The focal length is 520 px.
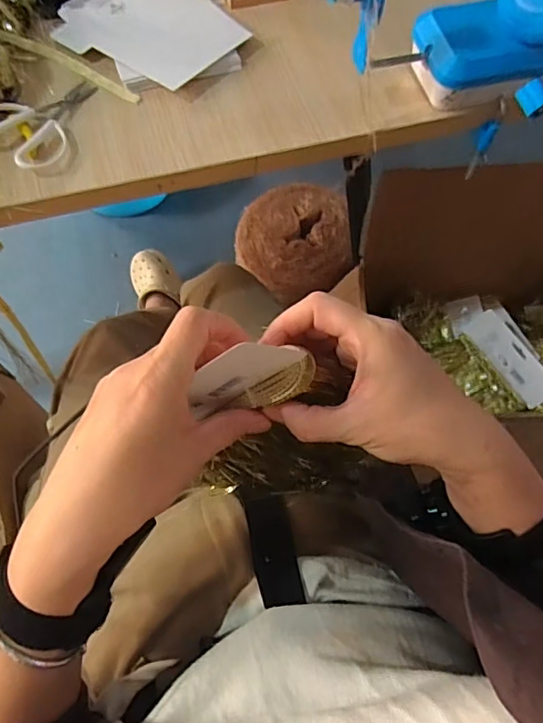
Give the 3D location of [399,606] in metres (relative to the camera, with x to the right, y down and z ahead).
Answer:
(0.082, 0.160, 0.340)

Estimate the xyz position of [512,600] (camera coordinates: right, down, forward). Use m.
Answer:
(0.110, 0.111, 0.245)

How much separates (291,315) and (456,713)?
0.21m

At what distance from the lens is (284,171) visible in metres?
1.45

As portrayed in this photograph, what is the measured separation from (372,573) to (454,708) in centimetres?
13.4

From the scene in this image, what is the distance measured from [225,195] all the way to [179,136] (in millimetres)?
974

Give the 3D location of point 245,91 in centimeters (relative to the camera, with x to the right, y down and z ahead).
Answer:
(-3.1, -29.2, 57.8)

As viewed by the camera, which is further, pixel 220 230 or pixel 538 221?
pixel 220 230

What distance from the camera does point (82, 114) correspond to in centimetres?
54.4

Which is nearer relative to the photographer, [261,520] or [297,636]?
[297,636]

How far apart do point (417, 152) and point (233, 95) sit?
1.618ft

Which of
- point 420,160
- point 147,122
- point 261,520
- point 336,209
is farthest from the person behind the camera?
point 336,209

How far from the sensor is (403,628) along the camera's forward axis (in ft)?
1.05

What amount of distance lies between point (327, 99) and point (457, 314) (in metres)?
0.53

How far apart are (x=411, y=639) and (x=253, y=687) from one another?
104 millimetres

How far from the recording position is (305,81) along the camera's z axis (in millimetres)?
583

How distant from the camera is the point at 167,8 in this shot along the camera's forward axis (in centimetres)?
61.5

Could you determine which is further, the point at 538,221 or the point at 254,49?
the point at 538,221

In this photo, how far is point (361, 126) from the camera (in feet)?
1.80

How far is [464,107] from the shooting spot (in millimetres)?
571

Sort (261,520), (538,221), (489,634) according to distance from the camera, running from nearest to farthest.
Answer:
(489,634), (261,520), (538,221)

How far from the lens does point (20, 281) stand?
1.25 meters

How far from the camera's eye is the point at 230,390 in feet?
1.04
